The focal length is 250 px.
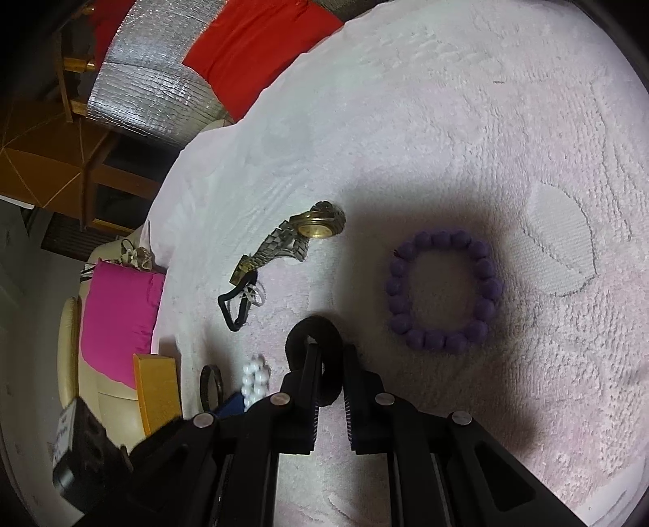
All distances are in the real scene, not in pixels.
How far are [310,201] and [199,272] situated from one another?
225mm

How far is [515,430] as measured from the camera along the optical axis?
0.214 ft

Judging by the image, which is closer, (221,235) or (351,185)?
(351,185)

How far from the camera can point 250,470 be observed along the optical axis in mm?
47

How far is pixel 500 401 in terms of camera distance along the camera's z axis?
7.4 cm

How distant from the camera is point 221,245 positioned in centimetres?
27.1

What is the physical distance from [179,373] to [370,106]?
0.43 m

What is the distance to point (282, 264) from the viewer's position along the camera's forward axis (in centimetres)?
17.7

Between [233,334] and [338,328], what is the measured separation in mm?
123

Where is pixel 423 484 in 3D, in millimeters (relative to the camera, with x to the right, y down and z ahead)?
(23, 48, 42)

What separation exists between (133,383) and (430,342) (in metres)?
0.84

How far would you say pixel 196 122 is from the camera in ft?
2.43

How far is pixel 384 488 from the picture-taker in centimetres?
9.4

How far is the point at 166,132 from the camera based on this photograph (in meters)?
0.73

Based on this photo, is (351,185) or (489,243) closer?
(489,243)

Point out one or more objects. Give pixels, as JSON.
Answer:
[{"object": "purple bead bracelet", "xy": [442, 290]}, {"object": "dark thick ring bangle", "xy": [314, 333]}]

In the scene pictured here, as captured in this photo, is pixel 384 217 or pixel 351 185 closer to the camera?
pixel 384 217

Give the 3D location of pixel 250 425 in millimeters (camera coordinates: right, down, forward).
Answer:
(-24, 43, 65)
